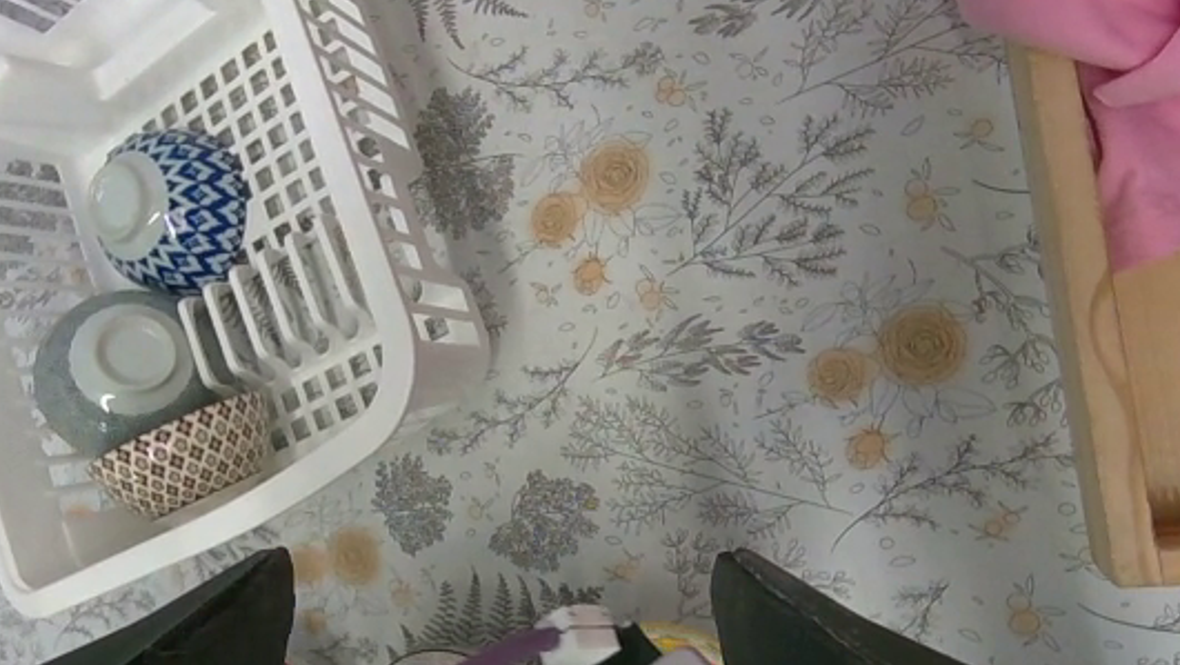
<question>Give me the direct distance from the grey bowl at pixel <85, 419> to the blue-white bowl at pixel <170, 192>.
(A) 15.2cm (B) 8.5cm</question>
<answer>A</answer>
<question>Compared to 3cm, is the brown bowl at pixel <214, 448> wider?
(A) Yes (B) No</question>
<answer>A</answer>
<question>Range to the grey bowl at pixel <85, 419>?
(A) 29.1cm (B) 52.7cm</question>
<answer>B</answer>
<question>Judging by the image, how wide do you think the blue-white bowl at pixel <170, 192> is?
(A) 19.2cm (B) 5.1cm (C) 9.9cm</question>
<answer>C</answer>
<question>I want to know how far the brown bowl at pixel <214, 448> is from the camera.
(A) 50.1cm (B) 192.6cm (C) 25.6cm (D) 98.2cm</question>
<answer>A</answer>
